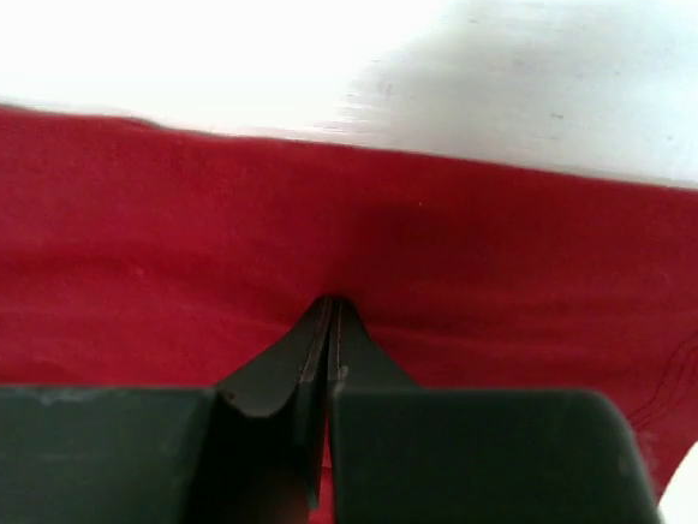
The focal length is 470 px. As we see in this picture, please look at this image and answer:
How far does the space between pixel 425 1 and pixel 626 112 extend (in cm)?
5.4

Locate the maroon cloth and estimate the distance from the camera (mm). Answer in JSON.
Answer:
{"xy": [330, 233], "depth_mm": 131}

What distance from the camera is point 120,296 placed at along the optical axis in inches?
5.80

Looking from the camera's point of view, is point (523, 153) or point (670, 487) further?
point (670, 487)

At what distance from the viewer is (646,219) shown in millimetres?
119

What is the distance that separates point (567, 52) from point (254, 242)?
0.302ft

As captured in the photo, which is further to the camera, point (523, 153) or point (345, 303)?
point (345, 303)

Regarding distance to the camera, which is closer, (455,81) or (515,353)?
(455,81)

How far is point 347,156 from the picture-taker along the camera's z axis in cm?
12.2

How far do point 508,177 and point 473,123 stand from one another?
16mm

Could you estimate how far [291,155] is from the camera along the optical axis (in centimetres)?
12.4

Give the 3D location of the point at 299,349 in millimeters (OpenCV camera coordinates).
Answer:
(-11, 19, 102)

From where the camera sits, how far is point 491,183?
0.120m

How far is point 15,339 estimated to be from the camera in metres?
0.159

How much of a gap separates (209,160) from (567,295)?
0.104m

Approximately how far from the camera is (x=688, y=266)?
0.122m

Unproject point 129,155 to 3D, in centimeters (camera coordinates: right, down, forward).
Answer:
(-6.0, -2.9, 12.8)

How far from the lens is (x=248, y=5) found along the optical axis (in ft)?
0.360
